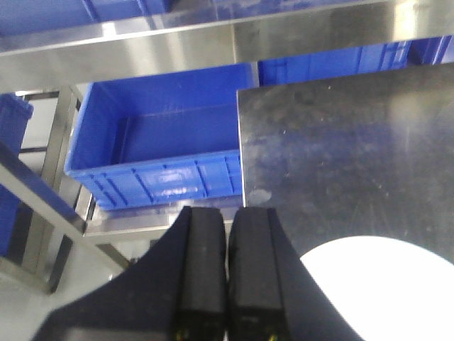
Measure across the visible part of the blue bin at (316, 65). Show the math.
True size ≈ 38.9 cm
Edge pixels: (259, 73), (407, 53)
Apparent size = √((407 - 259)² + (73 - 53)²) = 149 px
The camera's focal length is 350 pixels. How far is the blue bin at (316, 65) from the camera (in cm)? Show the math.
Depth = focal length · true size / apparent size = 350 · 38.9 / 149 = 91.4 cm
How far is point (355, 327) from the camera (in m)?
0.29
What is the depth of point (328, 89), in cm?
46.3
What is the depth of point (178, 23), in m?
0.42
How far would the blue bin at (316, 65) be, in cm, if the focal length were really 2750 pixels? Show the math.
Depth = focal length · true size / apparent size = 2750 · 38.9 / 149 = 718.0 cm
